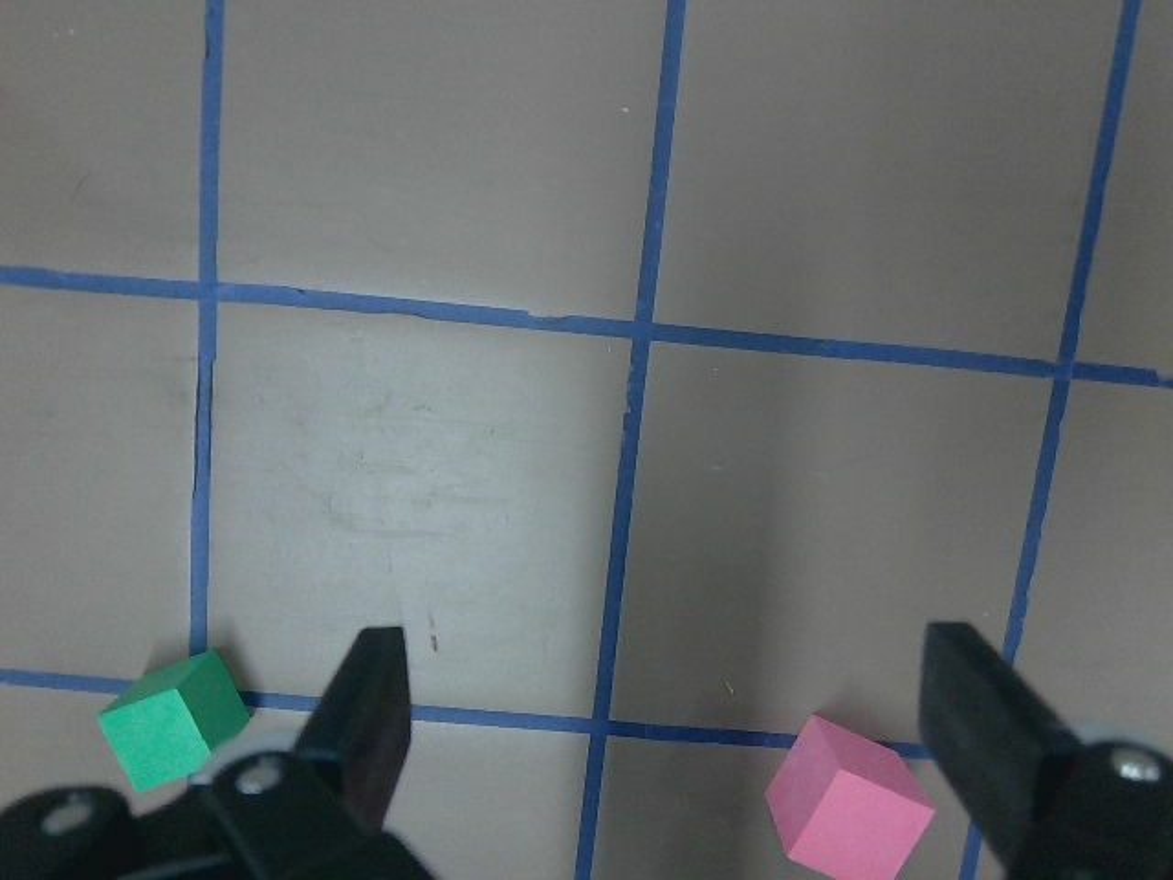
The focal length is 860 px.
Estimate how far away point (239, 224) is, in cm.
45.5
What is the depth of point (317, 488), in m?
0.48
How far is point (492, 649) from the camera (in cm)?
49.8
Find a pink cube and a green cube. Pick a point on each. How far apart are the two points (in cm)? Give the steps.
Pink cube: at (849, 807), depth ≈ 46.2 cm
Green cube: at (180, 710), depth ≈ 45.0 cm
Offset across the image ≈ 36.0 cm
Depth offset = 46.2 - 45.0 = 1.2 cm
Distance = √(offset across the image² + depth offset²) = √(36.0² + 1.2²) = 36.0 cm
